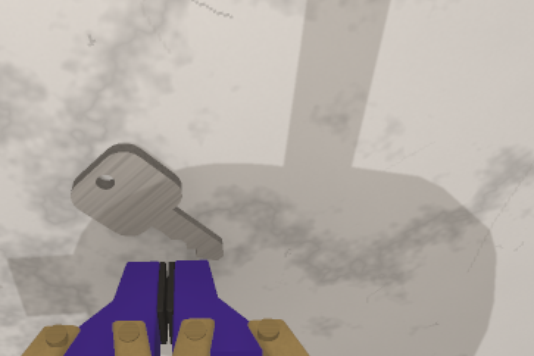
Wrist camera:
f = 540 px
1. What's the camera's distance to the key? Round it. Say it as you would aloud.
Twelve centimetres.
